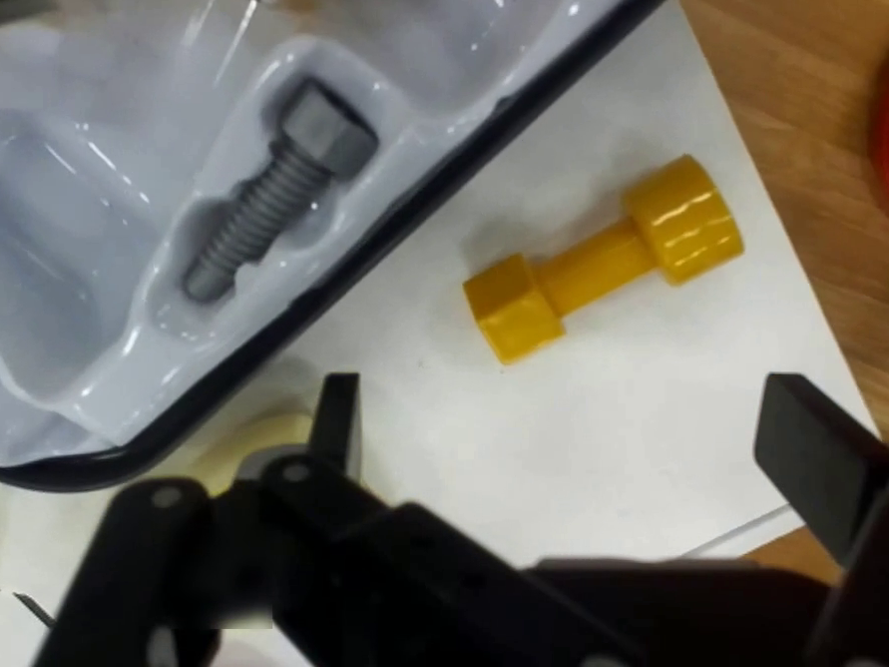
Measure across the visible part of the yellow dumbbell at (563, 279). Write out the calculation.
Actual span ≈ 6.7 cm
Edge pixels: (477, 323), (722, 200)
Span in the image = sqrt((722 - 477)^2 + (323 - 200)^2) = 274 px
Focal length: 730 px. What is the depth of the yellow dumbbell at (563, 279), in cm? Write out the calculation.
Distance from the camera = focal length * actual span / span in the image = 730 * 6.7 / 274 = 17.9 cm
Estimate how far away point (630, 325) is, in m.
0.217
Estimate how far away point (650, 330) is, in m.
0.217
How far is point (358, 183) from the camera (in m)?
0.146
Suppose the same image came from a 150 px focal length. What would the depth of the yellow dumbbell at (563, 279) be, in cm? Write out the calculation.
Distance from the camera = focal length * actual span / span in the image = 150 * 6.7 / 274 = 3.7 cm
